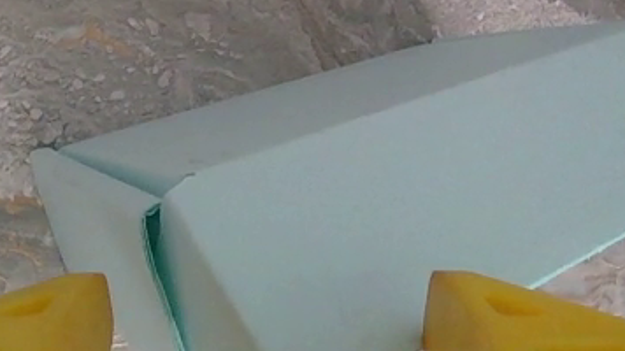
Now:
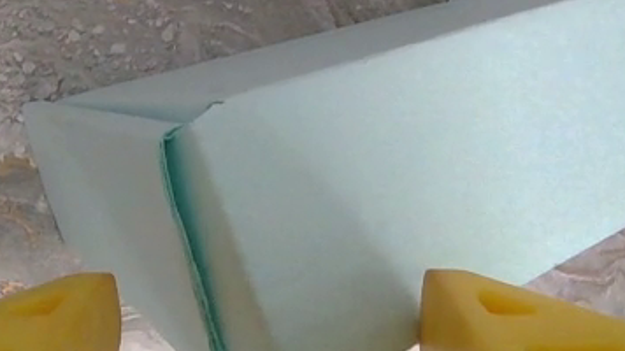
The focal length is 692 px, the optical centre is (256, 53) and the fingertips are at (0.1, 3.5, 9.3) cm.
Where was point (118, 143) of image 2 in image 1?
[108, 208]
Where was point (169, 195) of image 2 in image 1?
[151, 264]
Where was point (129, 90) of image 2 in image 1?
[123, 145]
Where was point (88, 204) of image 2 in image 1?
[87, 242]
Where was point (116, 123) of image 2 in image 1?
[107, 189]
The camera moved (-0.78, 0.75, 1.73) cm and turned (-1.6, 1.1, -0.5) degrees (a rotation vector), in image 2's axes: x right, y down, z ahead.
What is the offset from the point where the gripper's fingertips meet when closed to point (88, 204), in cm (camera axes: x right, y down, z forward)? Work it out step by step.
Match in image 1: (87, 242)
Lens distortion: small
Without the rotation = (87, 242) rotated by (1.6, -1.1, 0.5) degrees = (73, 221)
Shift in y = 221 − 204 = 17 px
Pixels from centre = 221 − 53 = 168 px
Depth = (focal length × move down − pixels from centre × move ahead) ÷ shift = (692 × 0.75 − 168 × 1.73) ÷ 17 = (519 − 290.64) ÷ 17 = 228.36 ÷ 17 = 13.4 cm
Right of the camera = (x − centre x) × depth ÷ focal length = (88 − 256) × 13.4 ÷ 692 = -3.3 cm
Down from the camera = (y − centre y) × depth ÷ focal length = (204 − 53) × 13.4 ÷ 692 = 2.9 cm
From the fingertips = (right, down, depth) − fingertips = (-3.3, 2.9, 13.4) − (0.1, 3.5, 9.3) = (-3.4, -0.6, 4.1) cm
Between the fingers? no
